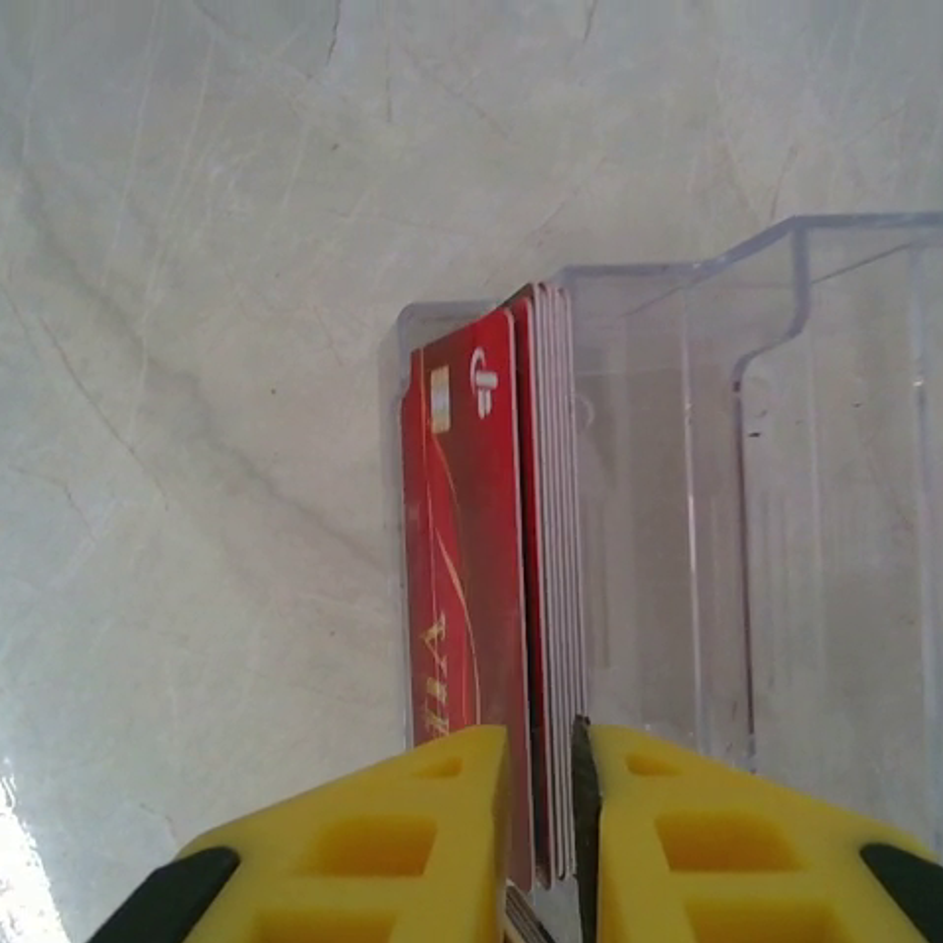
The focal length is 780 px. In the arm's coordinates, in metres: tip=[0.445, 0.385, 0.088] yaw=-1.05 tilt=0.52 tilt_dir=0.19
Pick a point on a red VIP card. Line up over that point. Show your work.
Red VIP card: pixel (455, 591)
Spot straight below the gripper: (527, 731)
Error right in the picture: about -0.008 m
Error up in the picture: about 0.016 m
Picture right, in the arm's axes = (cos(yaw), sin(yaw)) = (cos(-1.05), sin(-1.05)) = (0.498, -0.867)
Picture up, in the arm's axes = (-sin(yaw), cos(yaw)) = (0.867, 0.498)
Move = error right * picture right + error up * picture up = -0.008 * (0.498, -0.867) + 0.016 * (0.867, 0.498) = (0.010, 0.015) m
New position = tip + move = (0.445, 0.385) + (0.010, 0.015) = (0.455, 0.400) m
Distance to move = sqrt(0.010^2 + 0.015^2) = 0.018 m
Lined up before moving (within 0.02 m)? 0.018 < 0.02, so yes
